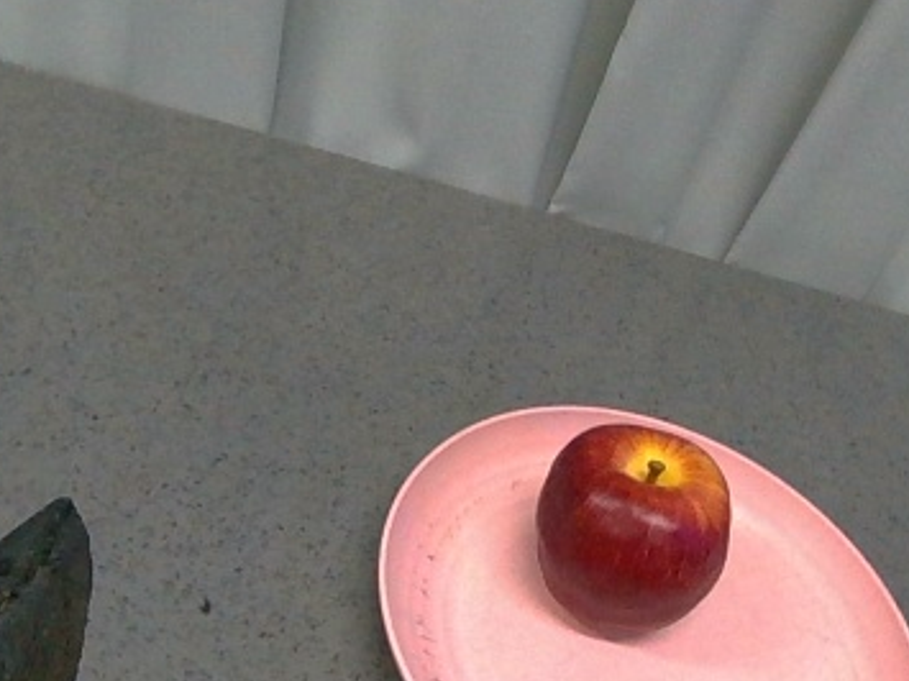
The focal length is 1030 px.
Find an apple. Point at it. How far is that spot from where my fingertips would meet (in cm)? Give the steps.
Where the fingertips would meet: pixel (514, 533), depth ≈ 10.2 cm
Apple: pixel (631, 500), depth ≈ 38.1 cm
Forward = object depth - fingertip depth = 38.1 - 10.2 = 27.9 cm
Right of the fingertips ≈ 7.2 cm
Down from the fingertips ≈ 3.8 cm
Distance = √(forward² + right² + down²) = √(27.9² + 7.2² + 3.8²) = 29.1 cm
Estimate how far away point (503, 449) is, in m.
0.469
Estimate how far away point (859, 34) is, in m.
0.592
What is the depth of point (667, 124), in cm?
65.0
